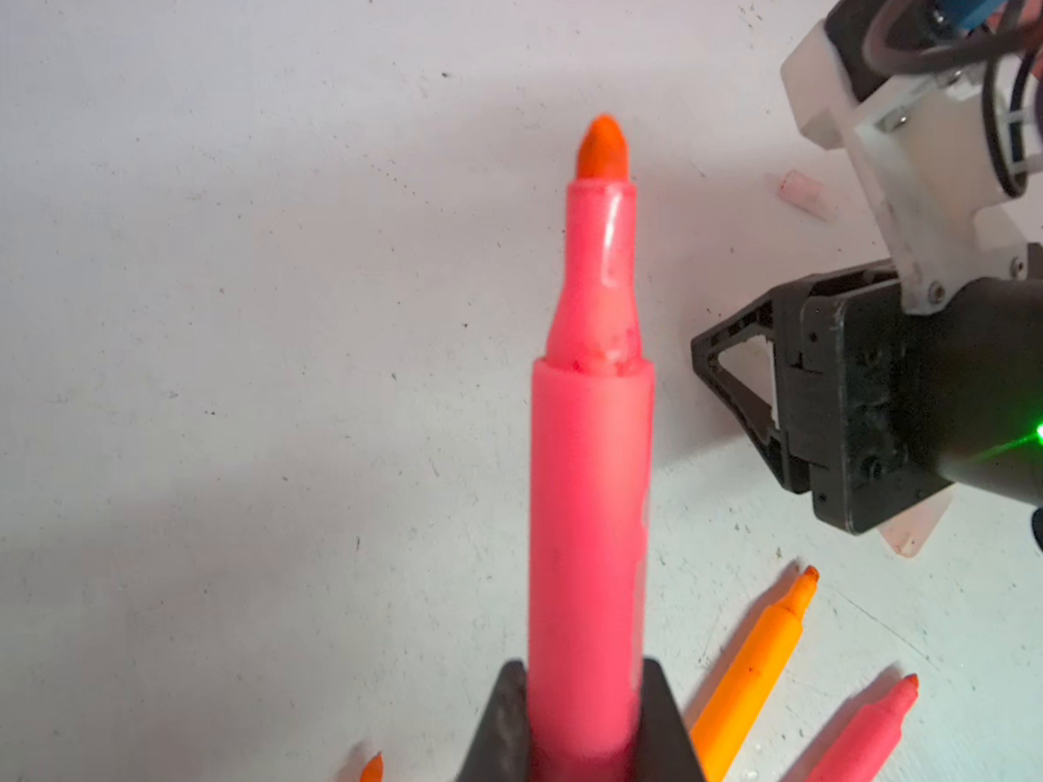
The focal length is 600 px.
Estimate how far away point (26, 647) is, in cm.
15.8
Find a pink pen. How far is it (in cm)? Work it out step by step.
Location: (593, 378)
Edges: (531, 508), (646, 510)
Size in pixels = √((646 − 531)² + (510 − 508)²) = 115 px
Actual size ≈ 1.3 cm
Distance = focal length × actual size / size in pixels = 600 × 1.3 / 115 = 6.8 cm
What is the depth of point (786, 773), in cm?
20.6
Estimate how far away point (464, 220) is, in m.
0.27
